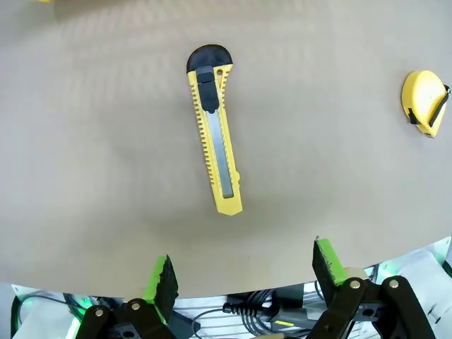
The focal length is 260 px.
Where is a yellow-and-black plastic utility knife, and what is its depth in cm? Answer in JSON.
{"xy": [209, 65], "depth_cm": 19.0}
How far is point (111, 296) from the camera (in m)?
0.253
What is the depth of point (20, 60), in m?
0.185
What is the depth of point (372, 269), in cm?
43.7
